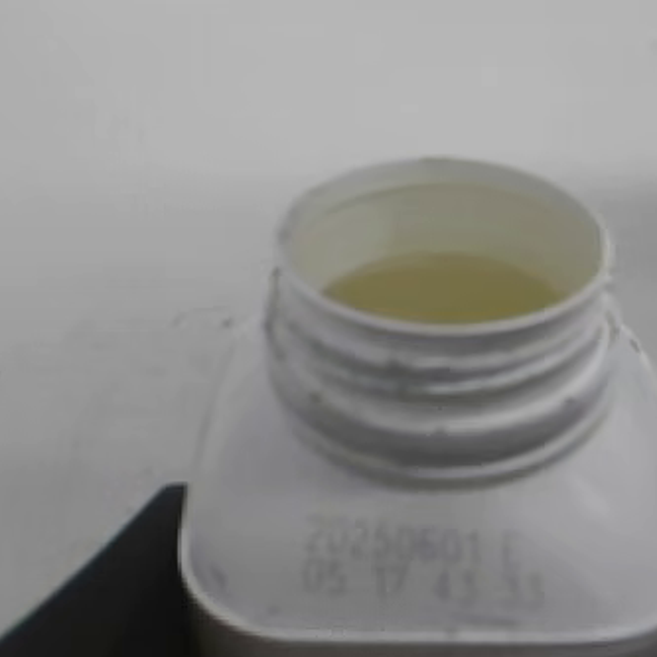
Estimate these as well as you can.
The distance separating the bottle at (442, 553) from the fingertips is 3 centimeters.
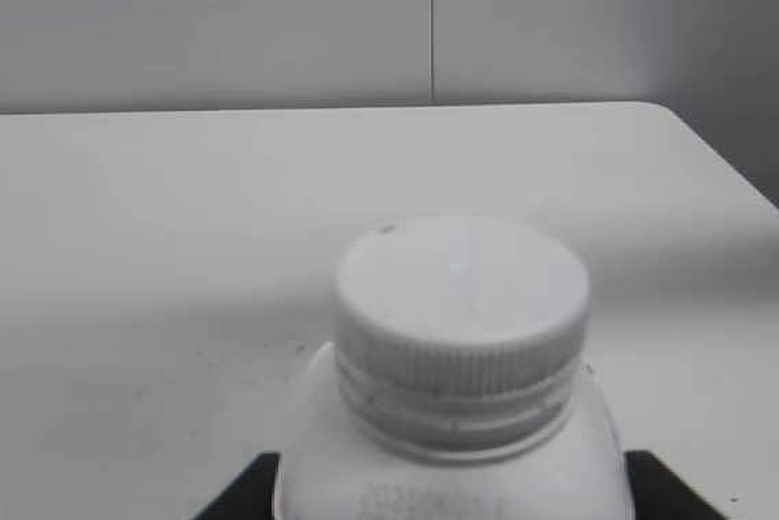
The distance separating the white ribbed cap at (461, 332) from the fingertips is 4 centimeters.
